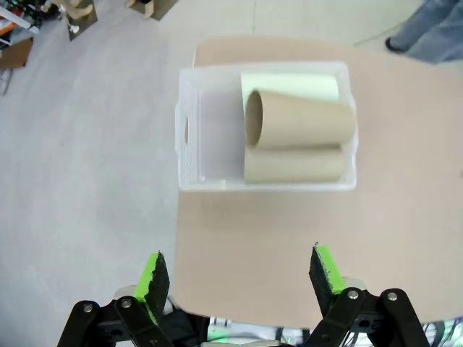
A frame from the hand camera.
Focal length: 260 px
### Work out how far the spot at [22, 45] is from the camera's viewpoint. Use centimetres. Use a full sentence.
The range from the camera to the spot at [22, 45] is 165.6 centimetres.

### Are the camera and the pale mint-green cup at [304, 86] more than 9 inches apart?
Yes.

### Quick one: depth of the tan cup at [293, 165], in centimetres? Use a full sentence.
Relative to the camera, the tan cup at [293, 165] sits at a depth of 39.7 centimetres.

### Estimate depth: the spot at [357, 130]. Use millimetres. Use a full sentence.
From the lens, the spot at [357, 130] is about 448 millimetres away.

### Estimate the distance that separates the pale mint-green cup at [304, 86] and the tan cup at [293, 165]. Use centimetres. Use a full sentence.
Going straight from the pale mint-green cup at [304, 86] to the tan cup at [293, 165] covers 13.6 centimetres.

